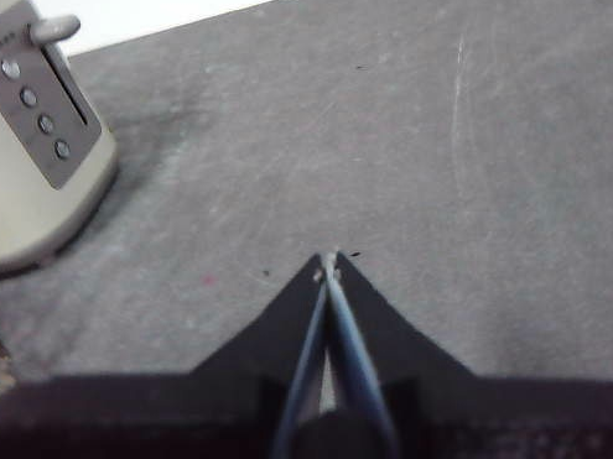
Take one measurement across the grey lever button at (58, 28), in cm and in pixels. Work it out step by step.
Real size ≈ 3.1 cm
Endpoints: (32, 34), (79, 25)
Size in the image = √((79 - 32)² + (34 - 25)²) = 48 px
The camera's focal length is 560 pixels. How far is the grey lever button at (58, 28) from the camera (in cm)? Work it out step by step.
Distance = focal length × real size / size in the image = 560 × 3.1 / 48 = 36.2 cm
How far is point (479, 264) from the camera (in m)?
0.279
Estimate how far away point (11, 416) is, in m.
0.053
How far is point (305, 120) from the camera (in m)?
0.457
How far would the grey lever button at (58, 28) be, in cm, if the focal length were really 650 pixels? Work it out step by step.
Distance = focal length × real size / size in the image = 650 × 3.1 / 48 = 42.0 cm
